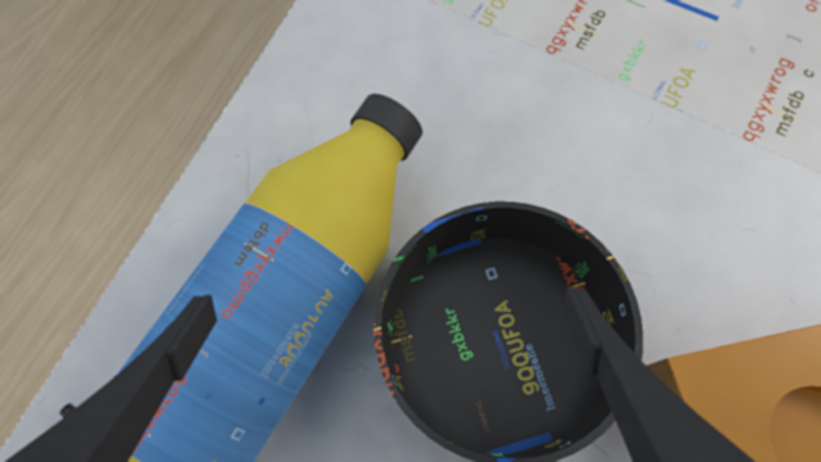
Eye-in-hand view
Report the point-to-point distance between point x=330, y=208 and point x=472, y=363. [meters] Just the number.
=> 0.090
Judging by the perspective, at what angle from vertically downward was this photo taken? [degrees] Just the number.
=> 21
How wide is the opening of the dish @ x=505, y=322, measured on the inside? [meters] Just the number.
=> 0.092
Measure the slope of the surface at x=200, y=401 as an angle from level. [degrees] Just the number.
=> 24
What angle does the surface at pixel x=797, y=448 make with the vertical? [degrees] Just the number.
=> 90
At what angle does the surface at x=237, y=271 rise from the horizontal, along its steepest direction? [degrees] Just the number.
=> 6
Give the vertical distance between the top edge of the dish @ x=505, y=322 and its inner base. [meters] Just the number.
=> 0.035
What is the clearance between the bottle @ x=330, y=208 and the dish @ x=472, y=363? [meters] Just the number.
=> 0.007
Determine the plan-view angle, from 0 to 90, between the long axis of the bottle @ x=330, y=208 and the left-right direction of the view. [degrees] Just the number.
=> 59
